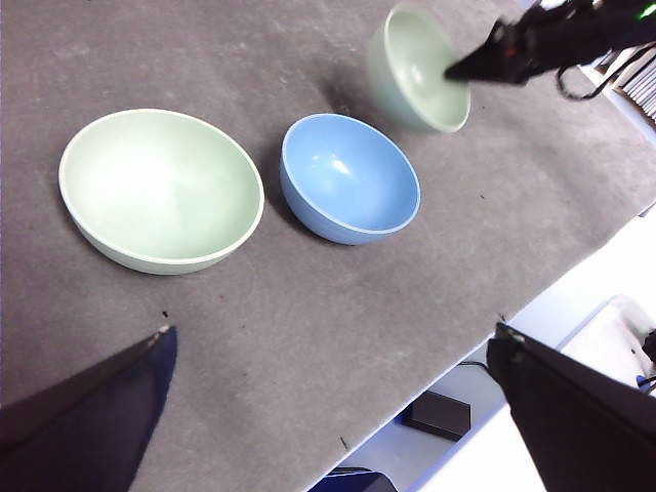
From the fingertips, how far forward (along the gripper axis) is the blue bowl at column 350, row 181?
Something like 0.353 meters.
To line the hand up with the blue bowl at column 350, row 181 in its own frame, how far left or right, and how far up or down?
The gripper should go 0.015 meters to the right and 0.032 meters down.
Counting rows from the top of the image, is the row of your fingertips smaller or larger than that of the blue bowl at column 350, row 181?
The row number is larger for the fingertips.
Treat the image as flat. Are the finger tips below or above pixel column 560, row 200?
In the image, the finger tips are below pixel column 560, row 200.
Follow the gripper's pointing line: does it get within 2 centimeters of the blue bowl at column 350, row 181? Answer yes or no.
no
